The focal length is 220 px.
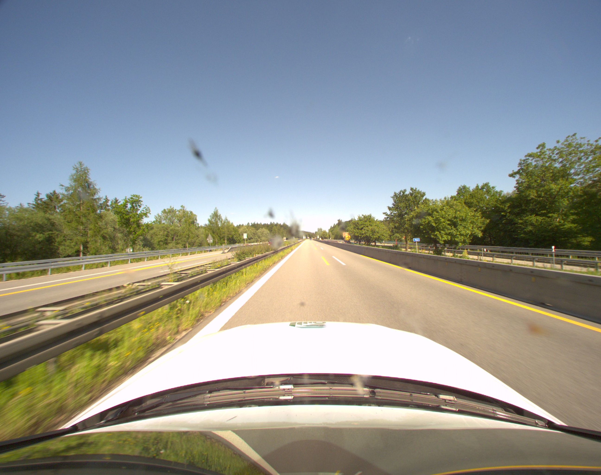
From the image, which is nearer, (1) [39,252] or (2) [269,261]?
(2) [269,261]

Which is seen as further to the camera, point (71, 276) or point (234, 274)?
point (71, 276)

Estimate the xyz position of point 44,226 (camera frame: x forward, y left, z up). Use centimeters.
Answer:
(3064, 3540, 125)

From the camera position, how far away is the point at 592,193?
23113mm

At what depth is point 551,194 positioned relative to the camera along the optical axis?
29.0 meters

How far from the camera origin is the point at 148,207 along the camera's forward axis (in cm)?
2858

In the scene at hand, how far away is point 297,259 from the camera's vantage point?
632 inches

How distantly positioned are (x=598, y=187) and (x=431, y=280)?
2775 centimetres

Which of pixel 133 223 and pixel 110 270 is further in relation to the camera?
pixel 133 223

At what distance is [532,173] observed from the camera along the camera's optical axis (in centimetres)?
3102

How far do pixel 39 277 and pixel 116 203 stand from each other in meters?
16.7

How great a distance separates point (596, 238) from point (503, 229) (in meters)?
11.0

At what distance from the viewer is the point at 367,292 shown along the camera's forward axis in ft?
20.3

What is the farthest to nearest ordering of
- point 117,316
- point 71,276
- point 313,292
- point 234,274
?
point 71,276 → point 234,274 → point 313,292 → point 117,316

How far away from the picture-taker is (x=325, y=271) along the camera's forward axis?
10198mm

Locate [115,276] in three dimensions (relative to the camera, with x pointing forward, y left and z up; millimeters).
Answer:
(12171, 10254, -2156)

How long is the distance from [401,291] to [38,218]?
45378mm

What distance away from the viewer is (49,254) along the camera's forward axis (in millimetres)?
32193

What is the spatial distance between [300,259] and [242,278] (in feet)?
29.8

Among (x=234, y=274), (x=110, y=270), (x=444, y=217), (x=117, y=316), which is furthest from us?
(x=444, y=217)

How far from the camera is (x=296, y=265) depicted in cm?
1253

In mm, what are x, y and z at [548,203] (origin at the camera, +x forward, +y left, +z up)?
(29862, -32333, 4335)

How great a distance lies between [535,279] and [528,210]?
35.9 metres
